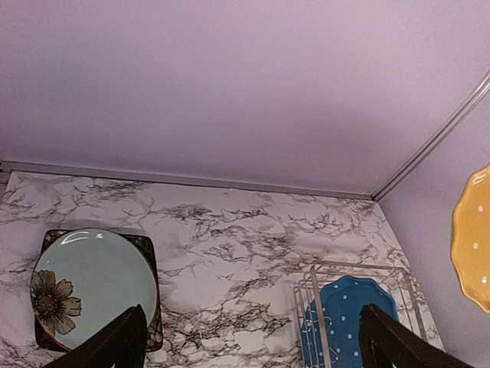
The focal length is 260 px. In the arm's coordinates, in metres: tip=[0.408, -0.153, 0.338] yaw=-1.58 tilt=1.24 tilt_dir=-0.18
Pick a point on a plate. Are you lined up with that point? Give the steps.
Plate: pixel (93, 275)
Going straight down, the gripper lands at: (156, 366)
Gap right in the image ≈ -0.122 m
Gap up in the image ≈ 0.112 m
Image right, in the arm's axes = (cos(yaw), sin(yaw)) = (cos(-1.58), sin(-1.58)) = (-0.009, -1.000)
Image up, in the arm's axes = (-sin(yaw), cos(yaw)) = (1.000, -0.009)
Move = gap right × image right + gap up × image up = -0.122 × (-0.009, -1.000) + 0.112 × (1.000, -0.009) = (0.113, 0.121) m
Goal = tip + move = (0.408, -0.153) + (0.113, 0.121) = (0.521, -0.032) m
Distance to move = √(0.113² + 0.121²) = 0.166 m
Lined up (within 0.02 m)? 0.166 ≥ 0.02, so no
